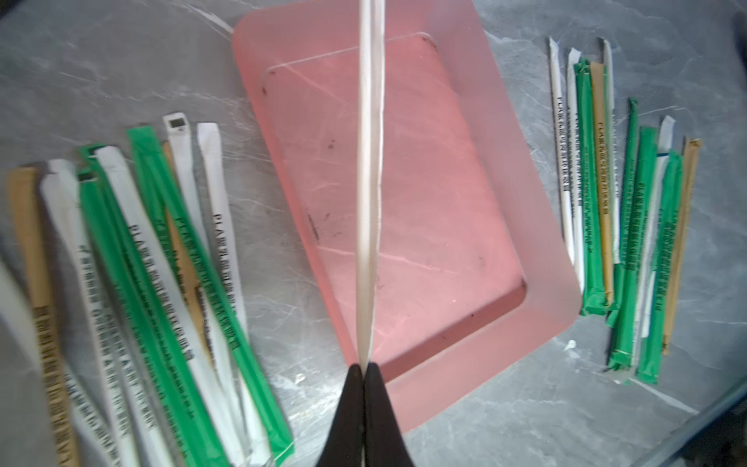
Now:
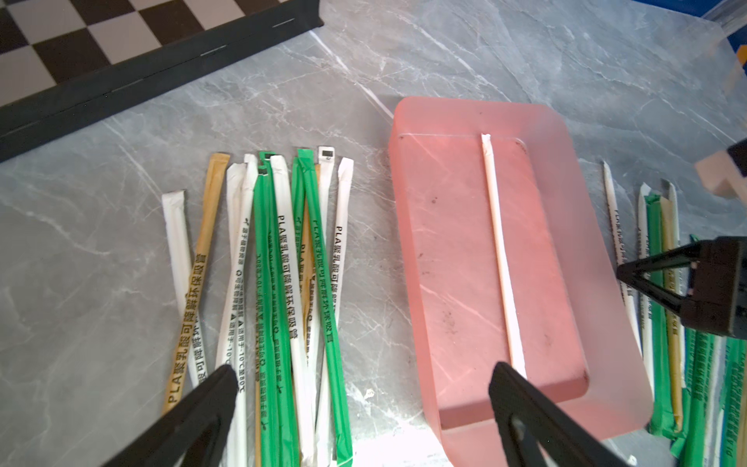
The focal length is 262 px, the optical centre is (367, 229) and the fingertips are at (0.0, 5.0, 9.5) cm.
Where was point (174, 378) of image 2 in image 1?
[60, 448]
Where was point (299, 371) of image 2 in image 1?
[207, 390]
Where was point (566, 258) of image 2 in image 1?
[494, 166]
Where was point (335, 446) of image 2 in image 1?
[270, 442]
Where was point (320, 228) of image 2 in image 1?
[189, 225]
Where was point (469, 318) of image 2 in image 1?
[394, 267]
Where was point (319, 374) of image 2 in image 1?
[237, 381]
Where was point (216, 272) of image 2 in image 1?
[76, 315]
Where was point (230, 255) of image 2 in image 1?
[81, 294]
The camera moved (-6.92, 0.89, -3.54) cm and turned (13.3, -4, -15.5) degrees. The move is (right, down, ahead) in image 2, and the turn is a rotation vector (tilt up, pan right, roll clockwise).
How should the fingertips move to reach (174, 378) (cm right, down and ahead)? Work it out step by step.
In image 1: (60, 448)
Lens distortion: small
With the camera's turn undone = (60, 448) rotated by (-13.3, 4, 15.5) degrees = (-14, 437)
Parallax in x = -14 - 174 = -188 px
Pixels from centre = -14 - 367 = -381 px
Depth = (focal length * move right - pixels from centre * move ahead) / parallax = (262 * (-6.92) - (-381) * (-3.54)) / (-188) = (-1813.04 - 1348.74) / (-188) = -3161.78 / (-188) = 16.8 cm
Right of the camera ≈ -12.4 cm
Down from the camera ≈ 9.0 cm
From the fingertips = (right, down, depth) - fingertips = (-12.4, 9.0, 16.8) - (0.0, 5.0, 9.5) = (-12.4, 4.0, 7.3) cm
Between the fingers? no
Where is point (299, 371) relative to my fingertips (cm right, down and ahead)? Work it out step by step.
In image 1: (207, 390)
Lens distortion: small
With the camera's turn undone = (207, 390) rotated by (-13.3, 4, 15.5) degrees = (158, 420)
Parallax in x = 158 - 299 = -141 px
Pixels from centre = 158 - 367 = -209 px
Depth = (focal length * move right - pixels from centre * move ahead) / parallax = (262 * (-6.92) - (-209) * (-3.54)) / (-141) = (-1813.04 - 739.86) / (-141) = -2552.9 / (-141) = 18.1 cm
Right of the camera ≈ -4.7 cm
Down from the camera ≈ 9.2 cm
From the fingertips = (right, down, depth) - fingertips = (-4.7, 9.2, 18.1) - (0.0, 5.0, 9.5) = (-4.7, 4.2, 8.6) cm
Between the fingers? no
